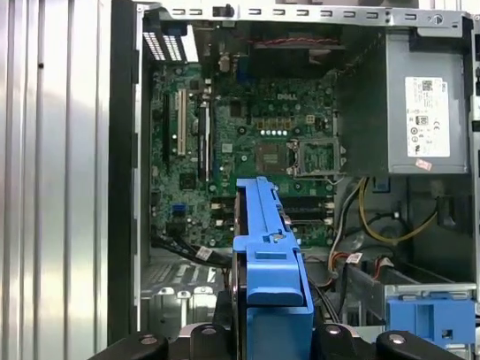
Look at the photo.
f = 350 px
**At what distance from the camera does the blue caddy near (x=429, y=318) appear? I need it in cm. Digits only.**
32.3

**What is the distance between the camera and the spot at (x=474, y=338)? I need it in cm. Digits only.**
32.1

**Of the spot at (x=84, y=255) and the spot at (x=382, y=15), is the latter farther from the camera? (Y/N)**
N

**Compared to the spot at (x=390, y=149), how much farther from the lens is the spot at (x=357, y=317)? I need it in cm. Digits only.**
6.2

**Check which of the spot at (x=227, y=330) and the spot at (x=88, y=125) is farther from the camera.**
spot at (x=88, y=125)

